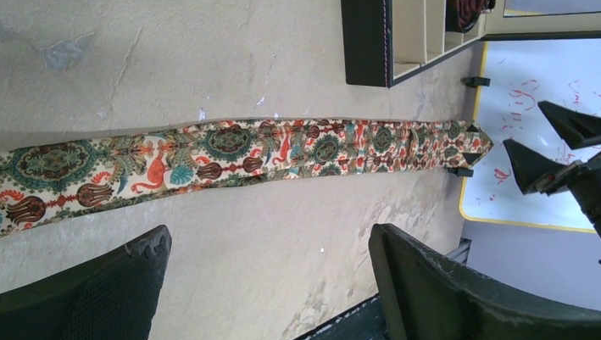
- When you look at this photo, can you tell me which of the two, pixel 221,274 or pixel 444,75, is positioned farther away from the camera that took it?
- Pixel 444,75, by depth.
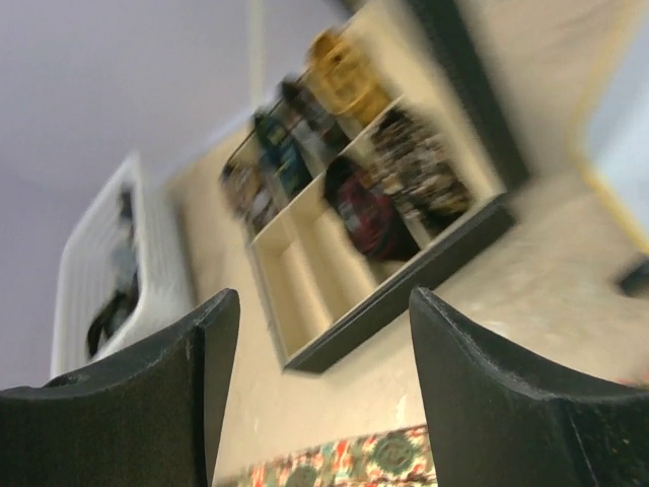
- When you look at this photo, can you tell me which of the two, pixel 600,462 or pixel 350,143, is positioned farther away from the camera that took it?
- Pixel 350,143, by depth.
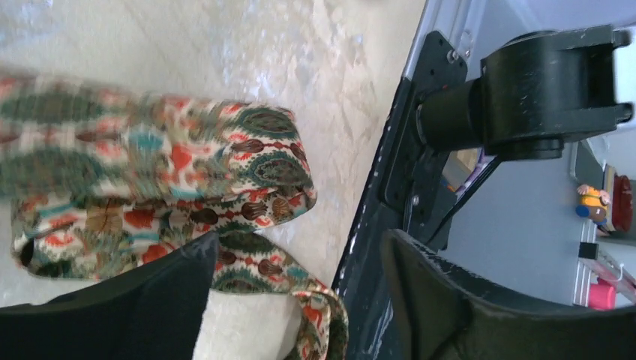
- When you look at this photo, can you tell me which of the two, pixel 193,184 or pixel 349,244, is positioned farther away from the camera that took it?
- Pixel 349,244, by depth.
